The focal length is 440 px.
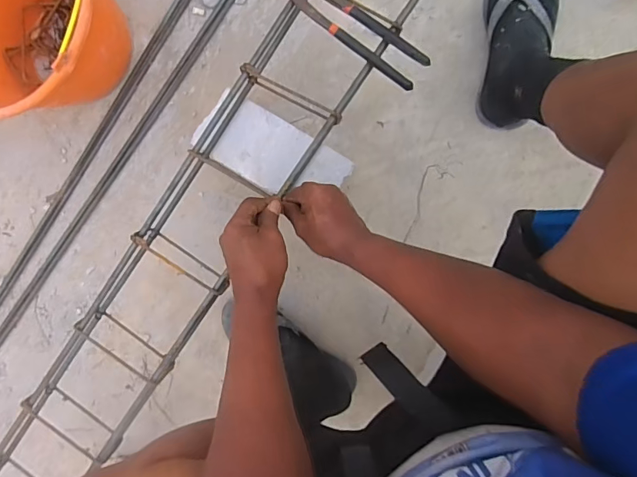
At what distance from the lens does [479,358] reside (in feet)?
1.22

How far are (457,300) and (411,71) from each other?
19.52 inches

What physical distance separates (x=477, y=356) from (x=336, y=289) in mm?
444

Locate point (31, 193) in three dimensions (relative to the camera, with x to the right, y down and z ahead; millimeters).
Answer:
(-587, -92, 821)

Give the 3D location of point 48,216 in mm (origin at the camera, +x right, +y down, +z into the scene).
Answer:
(-540, -46, 811)

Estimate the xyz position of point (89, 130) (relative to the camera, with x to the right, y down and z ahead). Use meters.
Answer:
(-0.449, -0.213, 0.786)

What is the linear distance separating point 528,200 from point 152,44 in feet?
2.36

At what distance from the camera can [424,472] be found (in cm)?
33.7

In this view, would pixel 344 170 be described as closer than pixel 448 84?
Yes

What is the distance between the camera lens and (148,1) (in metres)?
0.74

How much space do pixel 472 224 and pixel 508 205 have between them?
63 mm

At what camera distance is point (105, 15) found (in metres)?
0.60

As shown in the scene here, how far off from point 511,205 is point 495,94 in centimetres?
19.6

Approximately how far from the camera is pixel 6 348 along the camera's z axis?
34.78 inches

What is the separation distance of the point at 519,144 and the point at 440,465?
1.866 feet

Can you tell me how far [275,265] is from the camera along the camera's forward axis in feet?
1.51

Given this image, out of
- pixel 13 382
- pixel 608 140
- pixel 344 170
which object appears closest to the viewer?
pixel 608 140

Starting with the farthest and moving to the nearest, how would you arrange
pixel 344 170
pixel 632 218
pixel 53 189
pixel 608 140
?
pixel 53 189 → pixel 344 170 → pixel 608 140 → pixel 632 218

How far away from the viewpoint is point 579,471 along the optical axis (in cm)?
25.4

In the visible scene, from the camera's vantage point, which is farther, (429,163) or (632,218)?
(429,163)

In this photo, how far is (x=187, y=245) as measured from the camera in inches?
32.06

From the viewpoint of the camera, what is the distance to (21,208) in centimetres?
82.8

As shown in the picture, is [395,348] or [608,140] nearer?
[608,140]
